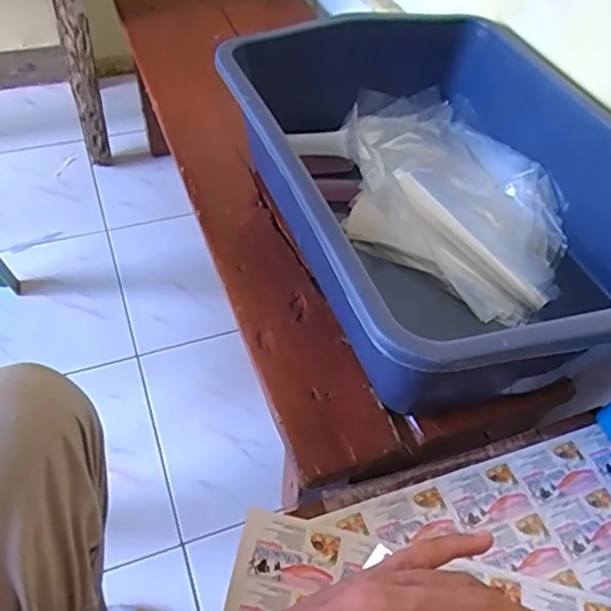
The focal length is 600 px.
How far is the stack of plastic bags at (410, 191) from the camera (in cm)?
70.2
